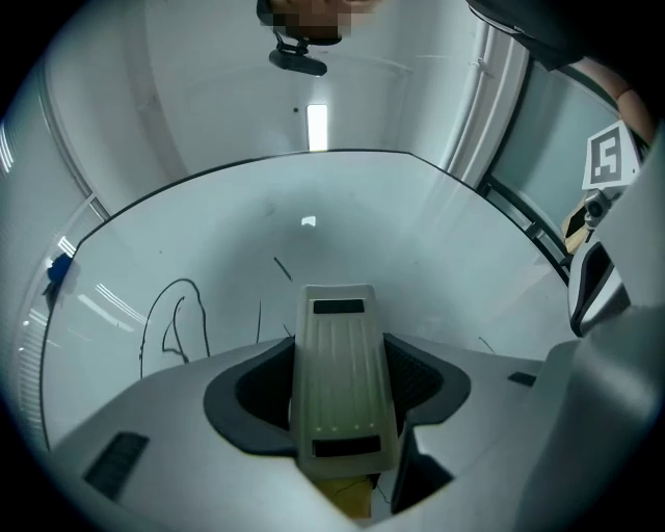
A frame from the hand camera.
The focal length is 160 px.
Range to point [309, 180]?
approx. 259 mm

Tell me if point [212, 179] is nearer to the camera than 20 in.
yes

